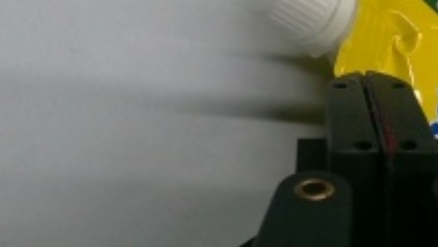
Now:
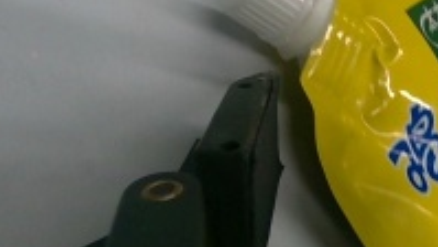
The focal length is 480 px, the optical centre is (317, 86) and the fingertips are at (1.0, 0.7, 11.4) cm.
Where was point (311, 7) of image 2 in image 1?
[337, 4]
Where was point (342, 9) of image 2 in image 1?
[363, 5]
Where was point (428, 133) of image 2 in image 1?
out of view
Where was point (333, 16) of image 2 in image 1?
[356, 12]
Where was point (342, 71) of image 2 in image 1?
[369, 63]
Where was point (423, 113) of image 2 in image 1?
out of view
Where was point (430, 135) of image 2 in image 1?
out of view
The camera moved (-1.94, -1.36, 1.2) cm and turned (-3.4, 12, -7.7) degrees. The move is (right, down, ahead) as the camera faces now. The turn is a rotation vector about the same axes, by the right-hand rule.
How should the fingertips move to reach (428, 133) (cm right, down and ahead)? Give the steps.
Match in image 1: out of view, so can't triangulate
Depth ≈ 11.5 cm
Right of the camera = (x - centre x) · depth / focal length = (428 - 317) · 11.5 / 480 = 2.7 cm
Down from the camera = (y - centre y) · depth / focal length = (133 - 86) · 11.5 / 480 = 1.1 cm
From the fingertips = (right, down, depth) - fingertips = (2.7, 1.1, 11.5) - (1.0, 0.7, 11.4) = (1.7, 0.4, 0.1) cm
Would the fingertips close on that exact spot? yes
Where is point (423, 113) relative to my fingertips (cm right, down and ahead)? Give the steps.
Match in image 1: out of view, so can't triangulate
Depth ≈ 11.7 cm
Right of the camera = (x - centre x) · depth / focal length = (423 - 317) · 11.7 / 480 = 2.6 cm
Down from the camera = (y - centre y) · depth / focal length = (113 - 86) · 11.7 / 480 = 0.7 cm
From the fingertips = (right, down, depth) - fingertips = (2.6, 0.7, 11.7) - (1.0, 0.7, 11.4) = (1.6, 0.0, 0.3) cm
Would the fingertips close on that exact spot? yes
